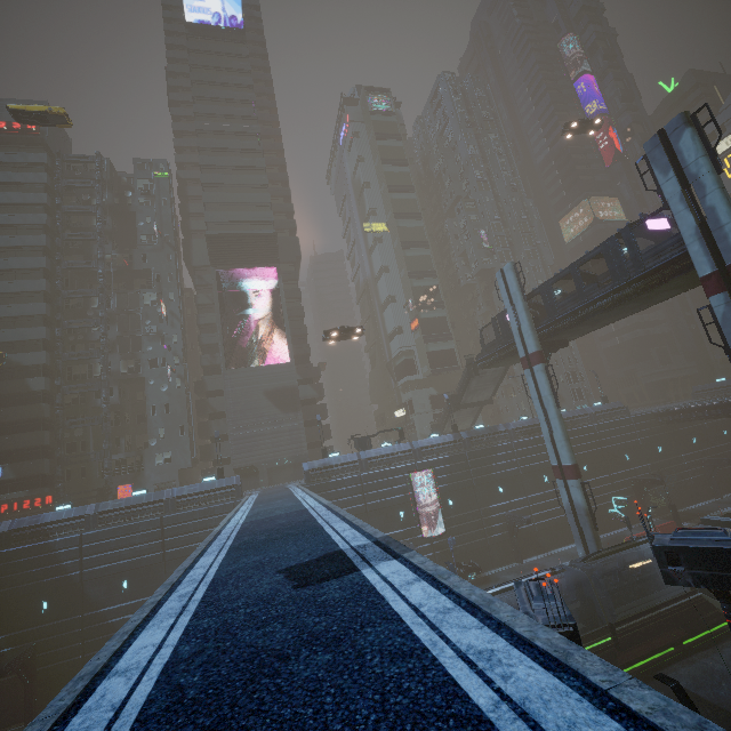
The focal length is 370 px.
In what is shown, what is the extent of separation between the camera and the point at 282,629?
469 centimetres

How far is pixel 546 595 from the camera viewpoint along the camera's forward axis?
9484 millimetres

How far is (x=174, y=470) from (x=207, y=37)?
64.9m

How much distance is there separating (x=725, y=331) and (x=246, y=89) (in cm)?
6633

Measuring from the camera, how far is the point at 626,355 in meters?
74.3

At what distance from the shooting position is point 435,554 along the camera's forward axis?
119 ft

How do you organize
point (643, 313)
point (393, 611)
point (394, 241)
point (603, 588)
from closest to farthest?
point (393, 611) → point (603, 588) → point (394, 241) → point (643, 313)

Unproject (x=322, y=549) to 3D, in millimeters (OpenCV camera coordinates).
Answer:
(-985, 4243, 8406)

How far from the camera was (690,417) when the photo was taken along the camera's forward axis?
143 feet

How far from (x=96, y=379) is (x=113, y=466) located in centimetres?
1071

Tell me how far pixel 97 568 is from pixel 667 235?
1948 inches

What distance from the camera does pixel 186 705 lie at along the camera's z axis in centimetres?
348

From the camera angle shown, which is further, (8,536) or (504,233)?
(504,233)

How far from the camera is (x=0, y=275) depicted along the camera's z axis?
4262cm

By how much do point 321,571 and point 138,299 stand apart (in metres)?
52.2

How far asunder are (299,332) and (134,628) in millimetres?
49335

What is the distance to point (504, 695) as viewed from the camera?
9.25 ft

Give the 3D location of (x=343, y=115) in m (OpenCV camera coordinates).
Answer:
(-4.73, -53.00, 77.62)

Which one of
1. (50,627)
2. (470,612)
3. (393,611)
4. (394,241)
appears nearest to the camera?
(470,612)

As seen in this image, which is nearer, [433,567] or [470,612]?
[470,612]

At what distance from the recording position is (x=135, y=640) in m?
5.38

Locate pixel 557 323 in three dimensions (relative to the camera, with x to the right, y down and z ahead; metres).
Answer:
(15.14, -3.28, 28.75)

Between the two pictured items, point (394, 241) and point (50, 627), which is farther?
point (394, 241)
